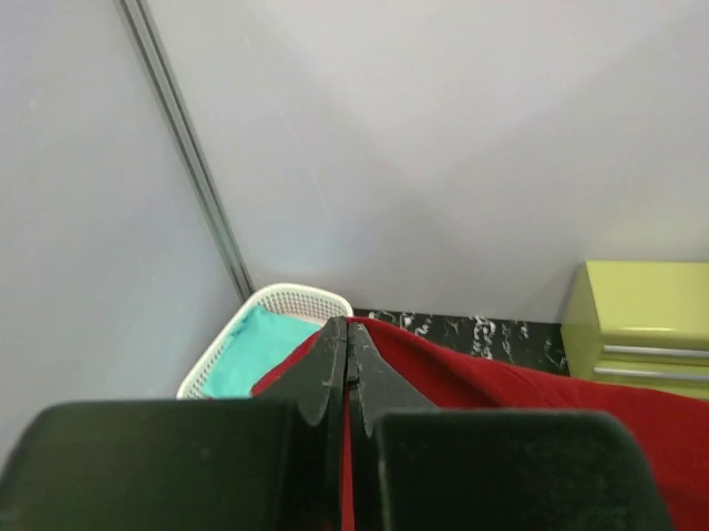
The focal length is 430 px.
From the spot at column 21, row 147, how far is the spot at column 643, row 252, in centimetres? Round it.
approximately 91 cm
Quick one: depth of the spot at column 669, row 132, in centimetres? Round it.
approximately 59 cm
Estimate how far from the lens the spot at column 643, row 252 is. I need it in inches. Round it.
approximately 29 in
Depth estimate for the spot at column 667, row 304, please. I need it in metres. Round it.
approximately 0.66 m
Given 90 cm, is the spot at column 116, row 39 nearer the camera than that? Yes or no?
yes
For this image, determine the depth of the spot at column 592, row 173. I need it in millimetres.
approximately 652 mm
